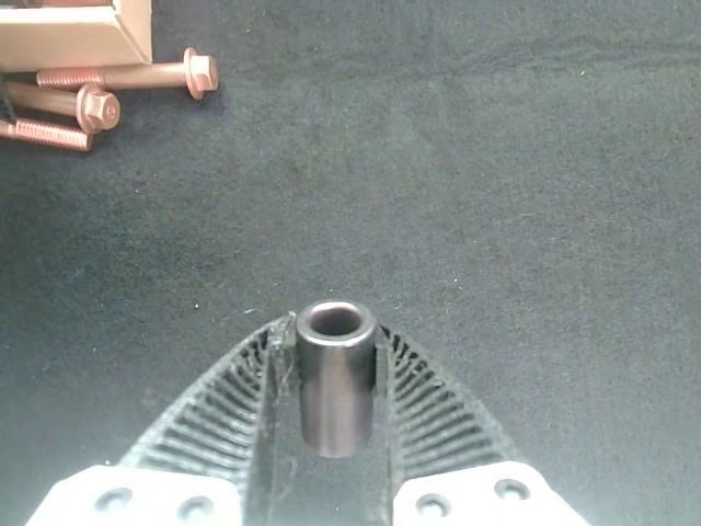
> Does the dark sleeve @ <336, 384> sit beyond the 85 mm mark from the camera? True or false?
True
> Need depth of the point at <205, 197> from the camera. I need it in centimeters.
22.6 cm
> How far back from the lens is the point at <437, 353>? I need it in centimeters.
22.5 cm
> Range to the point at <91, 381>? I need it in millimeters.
213 mm
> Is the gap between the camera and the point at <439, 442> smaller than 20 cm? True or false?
True
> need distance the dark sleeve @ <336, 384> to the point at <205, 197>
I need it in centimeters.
13.5 cm
